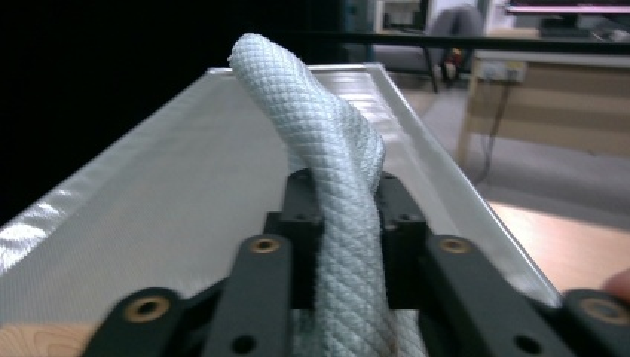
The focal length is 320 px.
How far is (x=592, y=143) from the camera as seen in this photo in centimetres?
129.9

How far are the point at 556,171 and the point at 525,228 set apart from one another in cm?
176.1

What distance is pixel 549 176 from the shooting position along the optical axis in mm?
1796

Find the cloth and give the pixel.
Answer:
(327, 149)

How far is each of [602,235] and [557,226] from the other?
0.167 feet

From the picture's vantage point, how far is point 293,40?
1.398 metres

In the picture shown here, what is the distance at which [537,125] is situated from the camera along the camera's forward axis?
137.0cm

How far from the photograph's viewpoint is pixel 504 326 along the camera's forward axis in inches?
1.91

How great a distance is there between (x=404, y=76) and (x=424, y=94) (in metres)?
0.655

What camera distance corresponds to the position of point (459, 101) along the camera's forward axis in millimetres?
2928

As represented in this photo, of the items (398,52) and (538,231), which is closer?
(538,231)

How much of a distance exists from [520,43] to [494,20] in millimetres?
3626

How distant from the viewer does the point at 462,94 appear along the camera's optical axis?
3152 mm

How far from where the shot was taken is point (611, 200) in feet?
5.202

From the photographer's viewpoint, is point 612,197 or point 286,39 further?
point 612,197

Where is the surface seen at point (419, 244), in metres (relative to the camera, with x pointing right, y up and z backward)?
(0.025, -0.016, -0.076)

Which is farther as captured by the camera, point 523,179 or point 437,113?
point 437,113

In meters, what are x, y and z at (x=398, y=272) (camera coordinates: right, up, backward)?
(0.020, -0.022, -0.076)
